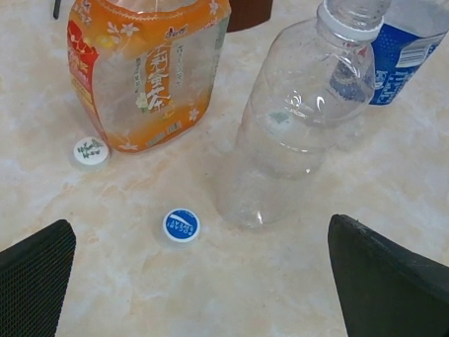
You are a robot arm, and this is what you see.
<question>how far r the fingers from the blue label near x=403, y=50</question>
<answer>roughly 24.7 centimetres</answer>
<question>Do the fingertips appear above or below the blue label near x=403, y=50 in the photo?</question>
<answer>below</answer>
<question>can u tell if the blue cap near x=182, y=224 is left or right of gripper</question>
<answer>left</answer>
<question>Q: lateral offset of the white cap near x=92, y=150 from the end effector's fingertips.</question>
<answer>left: 9.3 centimetres</answer>
